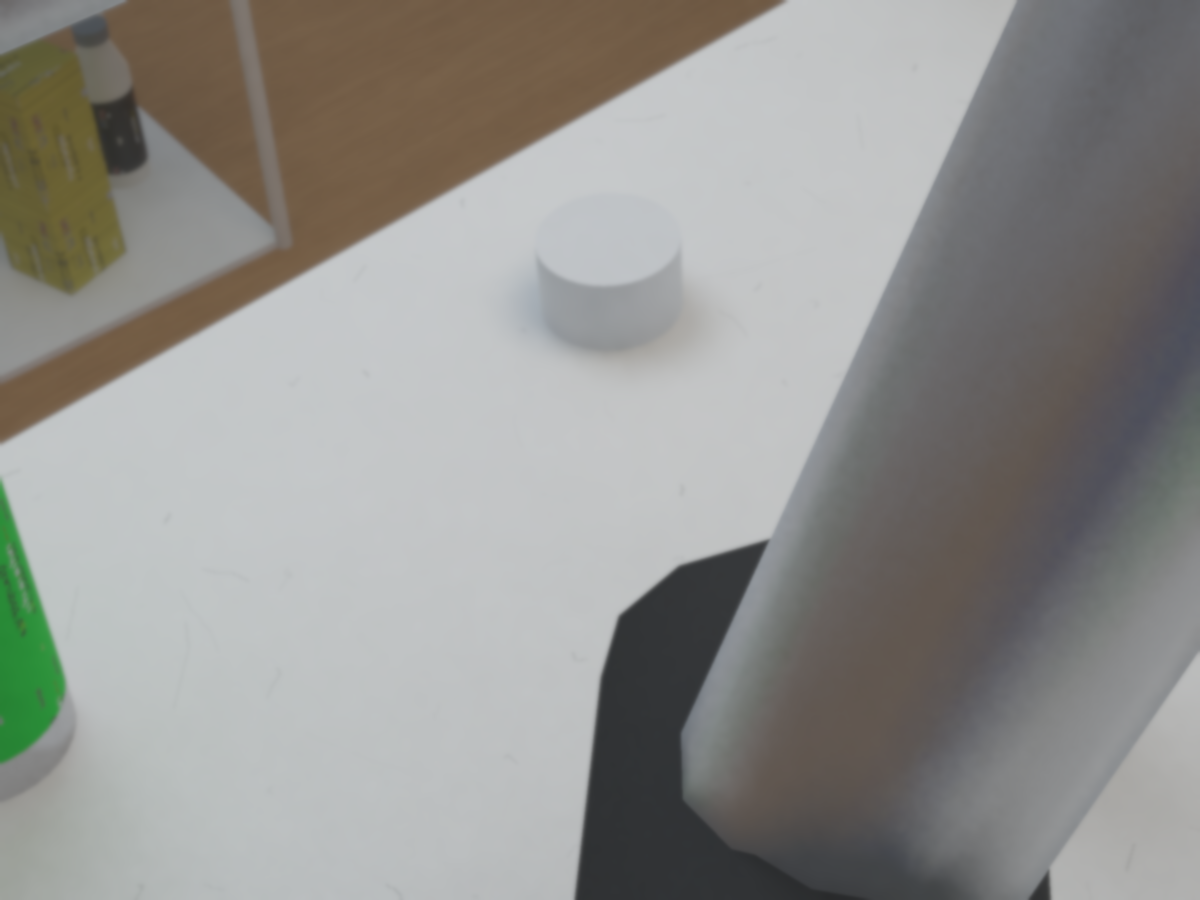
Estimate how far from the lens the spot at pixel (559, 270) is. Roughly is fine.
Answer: approximately 75cm
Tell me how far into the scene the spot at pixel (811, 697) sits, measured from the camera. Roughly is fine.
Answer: approximately 40cm
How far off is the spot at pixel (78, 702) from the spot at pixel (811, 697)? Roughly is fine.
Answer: approximately 33cm
